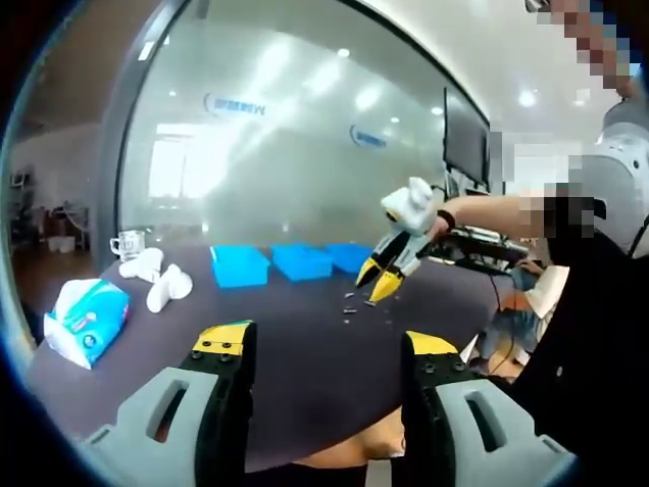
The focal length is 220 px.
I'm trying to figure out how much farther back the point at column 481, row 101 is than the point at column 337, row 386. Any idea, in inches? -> 55.1 inches behind.
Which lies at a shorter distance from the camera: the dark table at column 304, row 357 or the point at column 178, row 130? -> The dark table at column 304, row 357, by the look of it.
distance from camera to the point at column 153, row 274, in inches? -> Maybe 13.7 inches.
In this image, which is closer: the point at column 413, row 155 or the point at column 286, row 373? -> the point at column 286, row 373
